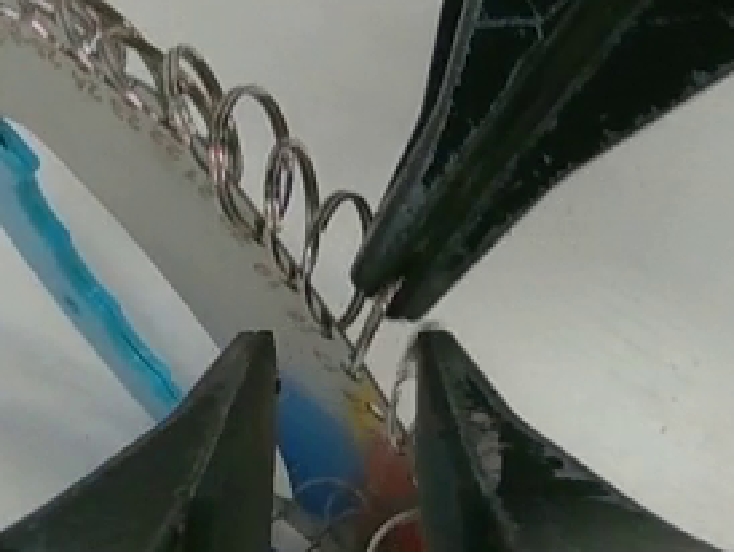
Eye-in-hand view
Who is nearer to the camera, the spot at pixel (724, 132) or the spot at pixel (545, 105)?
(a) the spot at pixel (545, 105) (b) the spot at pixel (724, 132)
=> (a) the spot at pixel (545, 105)
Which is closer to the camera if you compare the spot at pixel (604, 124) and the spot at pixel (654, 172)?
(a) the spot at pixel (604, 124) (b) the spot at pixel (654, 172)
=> (a) the spot at pixel (604, 124)
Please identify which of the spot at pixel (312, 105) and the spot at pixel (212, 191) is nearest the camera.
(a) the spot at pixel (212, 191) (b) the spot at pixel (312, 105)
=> (a) the spot at pixel (212, 191)
